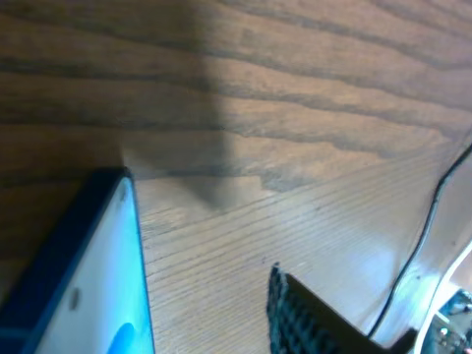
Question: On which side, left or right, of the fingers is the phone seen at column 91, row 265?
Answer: left

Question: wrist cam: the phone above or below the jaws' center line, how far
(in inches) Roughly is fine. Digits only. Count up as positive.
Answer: 1

